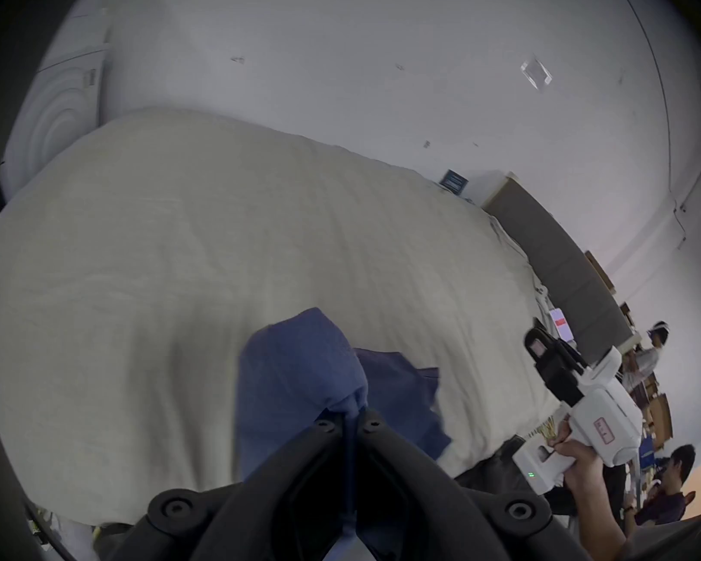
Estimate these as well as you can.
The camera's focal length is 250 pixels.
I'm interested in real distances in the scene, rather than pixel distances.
Kindly provide the distance between the spot at column 325, row 107 and the spot at column 166, row 458. Reply in plain English.
Looks like 119.1 cm.

Which of the two, the spot at column 285, row 187 or the spot at column 166, row 458, is further from the camera? Reply in plain English.
The spot at column 285, row 187 is farther.

Can you tell if the spot at column 312, row 447 is more than 10 cm away from the camera? True or false?
False.

How far does the spot at column 325, row 107 lie from the point of view of this shot? Reply in plain English.
It's roughly 89.8 cm from the lens.

How far from the camera would you say the spot at column 314, row 269 is? Reply in plain English.
That's 40.7 cm.

The spot at column 389, row 217 and the spot at column 331, row 435: which of them is farther from the lens? Reply in plain English.
It would be the spot at column 389, row 217.

Measure the straight-line distance from the spot at column 285, row 187 to the spot at column 389, row 217. Reply in plain English.
They're about 29.1 cm apart.

Roughly how far is the spot at column 331, row 435 from the spot at column 312, row 447 in the actual scene? Reply in plain English.
That's roughly 1.0 cm.

